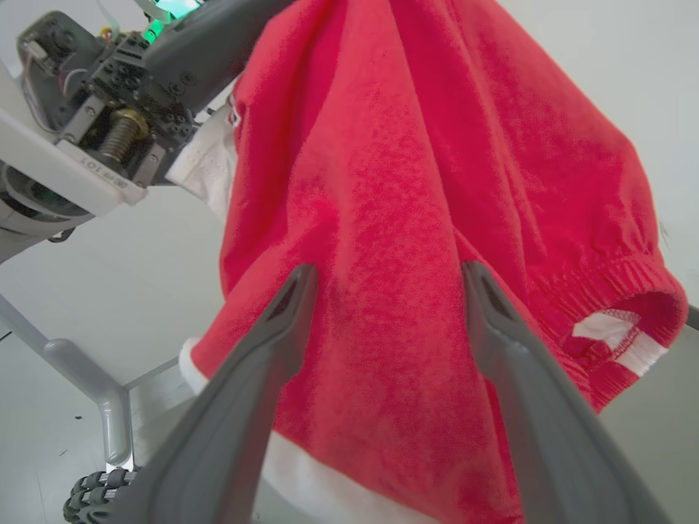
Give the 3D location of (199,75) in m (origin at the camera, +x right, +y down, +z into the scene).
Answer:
(-0.061, -0.076, 0.157)

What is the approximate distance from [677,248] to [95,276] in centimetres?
106.3

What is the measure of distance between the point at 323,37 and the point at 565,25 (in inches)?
24.09

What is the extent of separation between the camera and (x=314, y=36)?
0.444 ft

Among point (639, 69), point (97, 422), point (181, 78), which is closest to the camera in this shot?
point (181, 78)

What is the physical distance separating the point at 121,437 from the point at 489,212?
0.936 m

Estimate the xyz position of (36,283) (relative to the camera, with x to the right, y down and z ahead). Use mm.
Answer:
(-600, 41, 708)

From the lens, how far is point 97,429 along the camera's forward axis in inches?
38.67

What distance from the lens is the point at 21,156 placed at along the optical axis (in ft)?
0.443

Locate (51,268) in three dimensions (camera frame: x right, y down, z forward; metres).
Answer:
(-0.561, 0.013, 0.698)

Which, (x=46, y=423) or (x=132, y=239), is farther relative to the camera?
(x=46, y=423)

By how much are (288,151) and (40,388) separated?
4.881ft

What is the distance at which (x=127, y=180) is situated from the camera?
15.2 centimetres

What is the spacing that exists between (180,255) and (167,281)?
0.218 ft

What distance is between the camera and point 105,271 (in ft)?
2.373

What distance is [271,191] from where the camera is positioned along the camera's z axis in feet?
0.461

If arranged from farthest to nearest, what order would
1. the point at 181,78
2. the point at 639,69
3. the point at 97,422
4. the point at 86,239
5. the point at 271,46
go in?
1. the point at 97,422
2. the point at 86,239
3. the point at 639,69
4. the point at 181,78
5. the point at 271,46

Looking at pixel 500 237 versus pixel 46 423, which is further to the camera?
pixel 46 423

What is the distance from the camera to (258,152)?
0.453 feet

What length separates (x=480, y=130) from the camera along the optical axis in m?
0.125

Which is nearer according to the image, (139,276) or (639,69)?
(639,69)

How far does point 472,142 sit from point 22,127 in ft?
0.517

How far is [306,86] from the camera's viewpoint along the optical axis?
0.141m
